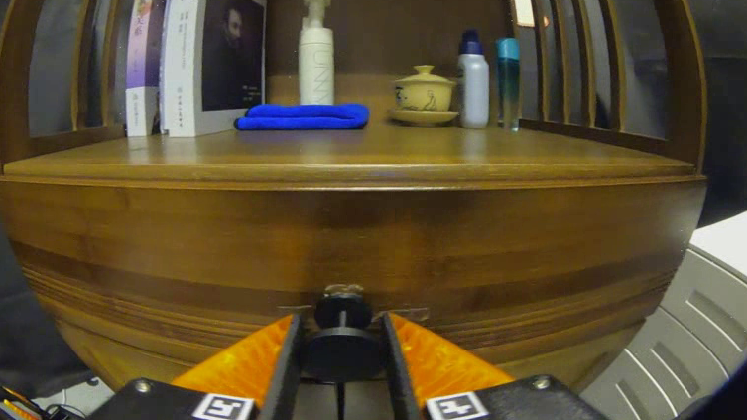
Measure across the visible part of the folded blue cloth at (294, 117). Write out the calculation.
Actual span ≈ 14.1 cm
Opposite edges: (238, 118), (368, 116)
Span in the image = sqrt((368 - 238)^2 + (118 - 116)^2) = 130 px
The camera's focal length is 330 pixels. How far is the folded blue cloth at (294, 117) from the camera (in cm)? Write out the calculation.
Depth = focal length * actual span / span in the image = 330 * 14.1 / 130 = 35.8 cm
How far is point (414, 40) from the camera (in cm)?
45.0
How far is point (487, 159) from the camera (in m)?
0.154
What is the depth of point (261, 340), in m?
0.112
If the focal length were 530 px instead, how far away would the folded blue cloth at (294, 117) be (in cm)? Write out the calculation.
Depth = focal length * actual span / span in the image = 530 * 14.1 / 130 = 57.5 cm
